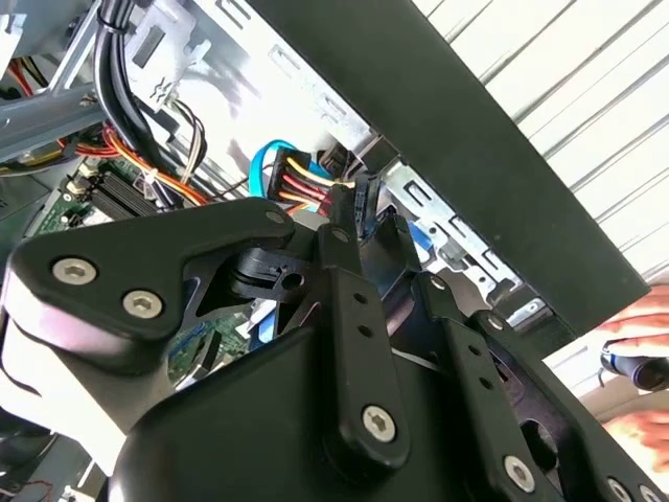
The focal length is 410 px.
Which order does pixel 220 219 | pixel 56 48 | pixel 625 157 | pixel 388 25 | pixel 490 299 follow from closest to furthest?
pixel 220 219 < pixel 388 25 < pixel 490 299 < pixel 56 48 < pixel 625 157

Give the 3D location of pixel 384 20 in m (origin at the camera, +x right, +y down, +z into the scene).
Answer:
(0.016, -0.074, 0.133)

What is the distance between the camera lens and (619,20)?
278mm

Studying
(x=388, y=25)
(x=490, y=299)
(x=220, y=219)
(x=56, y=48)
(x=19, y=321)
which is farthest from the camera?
(x=56, y=48)

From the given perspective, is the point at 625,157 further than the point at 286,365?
Yes

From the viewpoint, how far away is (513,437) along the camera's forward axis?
0.073 m

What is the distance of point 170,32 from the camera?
0.239 m

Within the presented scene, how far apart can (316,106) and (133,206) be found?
245 millimetres

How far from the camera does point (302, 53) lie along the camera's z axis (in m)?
0.138

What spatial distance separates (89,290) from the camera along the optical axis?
6.5cm

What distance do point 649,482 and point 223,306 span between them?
3.88 inches

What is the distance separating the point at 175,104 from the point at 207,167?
0.072 meters

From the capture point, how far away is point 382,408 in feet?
0.218

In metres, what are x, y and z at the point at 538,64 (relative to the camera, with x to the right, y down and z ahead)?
(0.149, -0.133, 0.296)

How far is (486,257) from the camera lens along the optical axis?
17.8 centimetres

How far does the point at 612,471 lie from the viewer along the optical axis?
0.262ft

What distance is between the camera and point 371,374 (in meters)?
0.072

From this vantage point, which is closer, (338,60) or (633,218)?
(338,60)

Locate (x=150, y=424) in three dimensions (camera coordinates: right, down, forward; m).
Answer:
(-0.025, 0.024, 0.055)

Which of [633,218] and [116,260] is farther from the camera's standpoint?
[633,218]

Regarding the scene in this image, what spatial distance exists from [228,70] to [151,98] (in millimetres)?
70

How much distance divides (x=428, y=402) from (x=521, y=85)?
0.295 m

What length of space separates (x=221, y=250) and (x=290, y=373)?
0.033 meters
